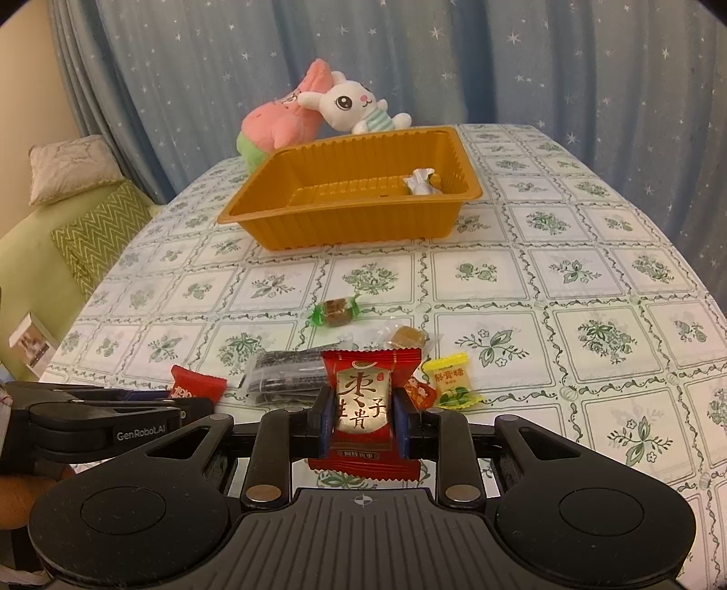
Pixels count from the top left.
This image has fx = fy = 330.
* **red-and-gold date snack packet pixel:** column 364, row 404
* **farther from viewpoint the white rabbit at pixel column 359, row 109 vs the point at column 82, row 402:** white rabbit at pixel column 359, row 109
* **the point at column 226, row 42 distance from the point at column 360, row 240 (centimeters):** 89.1
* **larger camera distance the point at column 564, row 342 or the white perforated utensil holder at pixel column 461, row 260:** not in this picture
* **the yellow candy at pixel column 450, row 381 depth from viewpoint (centimeters):** 21.4
